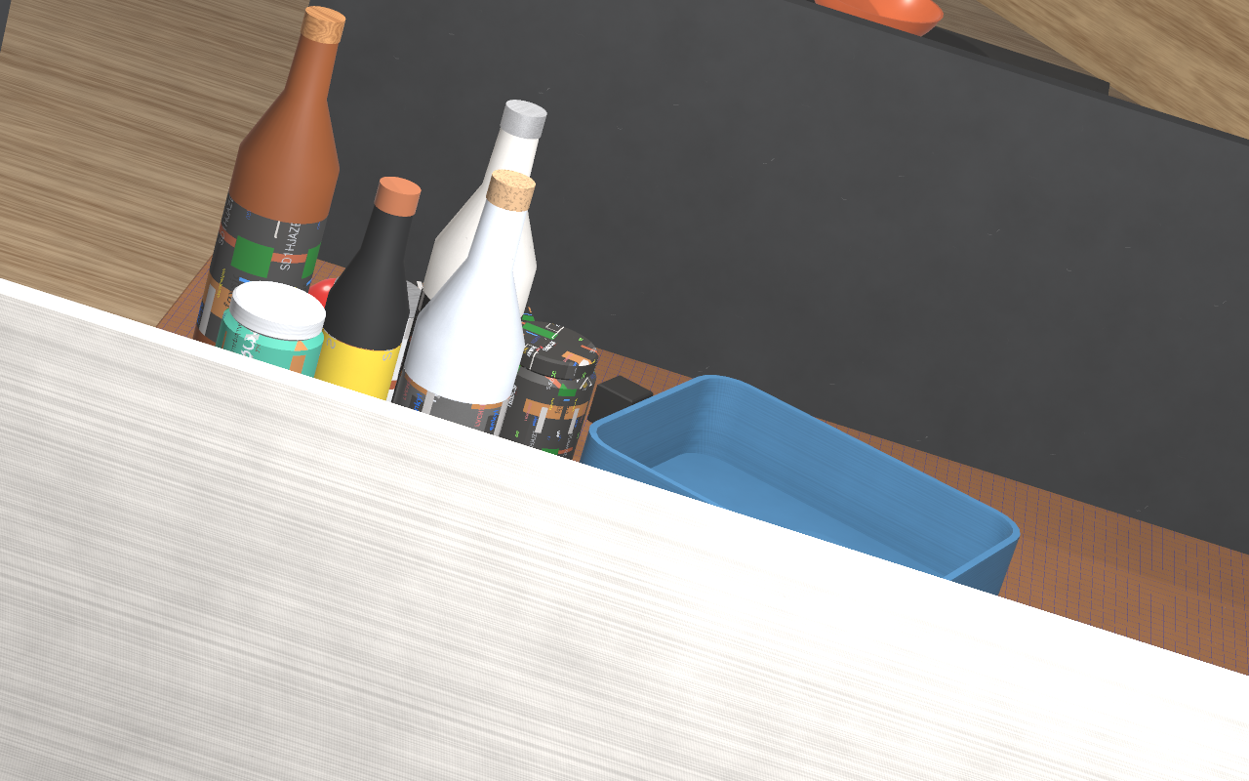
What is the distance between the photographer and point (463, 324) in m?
2.251

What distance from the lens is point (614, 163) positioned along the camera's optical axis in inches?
115.28

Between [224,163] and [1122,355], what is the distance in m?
2.110

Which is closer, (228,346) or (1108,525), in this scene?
(228,346)

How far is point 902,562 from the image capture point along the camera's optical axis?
8.464ft

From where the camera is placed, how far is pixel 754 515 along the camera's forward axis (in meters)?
2.583

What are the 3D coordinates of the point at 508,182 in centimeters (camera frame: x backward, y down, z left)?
(-223.2, -13.9, 7.7)

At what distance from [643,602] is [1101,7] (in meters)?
4.586

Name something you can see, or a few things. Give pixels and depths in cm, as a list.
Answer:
- bottle (280, 182): 245.1 cm

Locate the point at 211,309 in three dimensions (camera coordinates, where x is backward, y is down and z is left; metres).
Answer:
(-2.507, -0.060, 0.309)

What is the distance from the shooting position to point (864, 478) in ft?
8.520

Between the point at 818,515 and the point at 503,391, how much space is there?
419mm

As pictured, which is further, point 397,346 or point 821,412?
point 821,412

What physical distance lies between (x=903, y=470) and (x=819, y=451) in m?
0.073

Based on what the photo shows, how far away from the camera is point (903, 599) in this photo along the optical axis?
1.896 metres

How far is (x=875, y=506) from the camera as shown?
259.7 centimetres

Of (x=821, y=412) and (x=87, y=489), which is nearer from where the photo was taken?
(x=87, y=489)

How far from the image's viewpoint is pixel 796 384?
2979 mm
